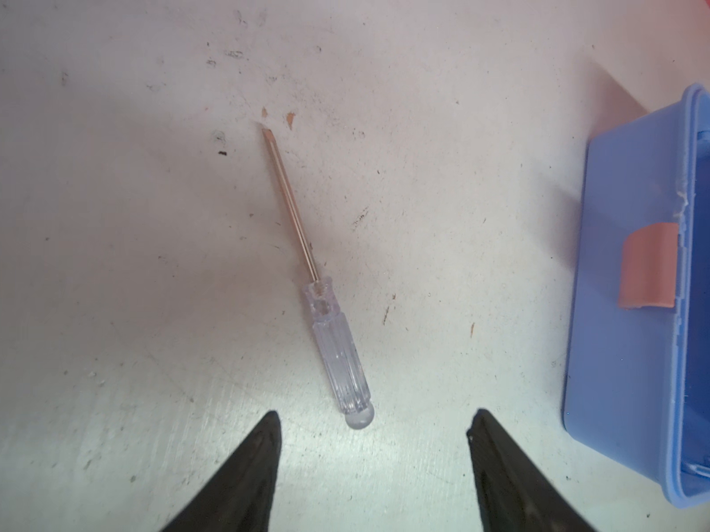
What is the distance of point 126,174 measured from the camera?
0.418 feet

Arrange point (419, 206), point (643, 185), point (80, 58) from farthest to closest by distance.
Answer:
1. point (643, 185)
2. point (419, 206)
3. point (80, 58)

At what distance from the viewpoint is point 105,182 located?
0.12m

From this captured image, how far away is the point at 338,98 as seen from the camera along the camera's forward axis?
163mm

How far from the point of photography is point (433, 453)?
0.18m

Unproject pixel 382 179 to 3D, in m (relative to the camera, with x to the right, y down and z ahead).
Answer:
(0.017, -0.047, 0.173)

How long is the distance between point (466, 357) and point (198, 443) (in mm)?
156

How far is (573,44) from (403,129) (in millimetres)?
211

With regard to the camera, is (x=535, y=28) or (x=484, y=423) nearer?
(x=484, y=423)

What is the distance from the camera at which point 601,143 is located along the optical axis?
245 millimetres

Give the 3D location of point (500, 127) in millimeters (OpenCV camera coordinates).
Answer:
(108, -96, 212)

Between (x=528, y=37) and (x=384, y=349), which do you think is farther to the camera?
(x=528, y=37)

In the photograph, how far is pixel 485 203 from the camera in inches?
8.07

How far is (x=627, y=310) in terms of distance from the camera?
20.2 cm

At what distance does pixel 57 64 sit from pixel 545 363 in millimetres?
320

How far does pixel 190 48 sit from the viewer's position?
0.14 meters

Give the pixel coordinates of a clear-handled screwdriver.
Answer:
(337, 350)

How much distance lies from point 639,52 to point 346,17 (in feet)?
1.16
